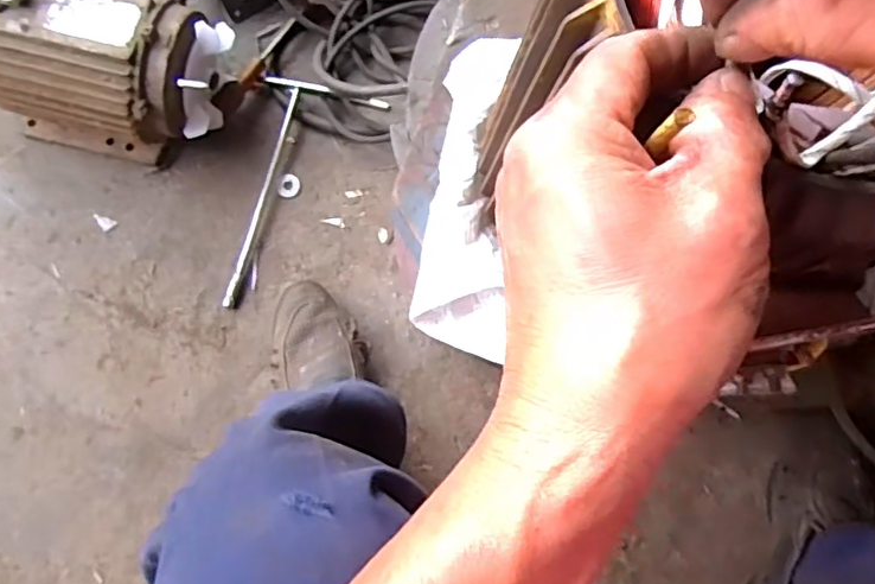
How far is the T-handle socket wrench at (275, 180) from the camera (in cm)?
77.5
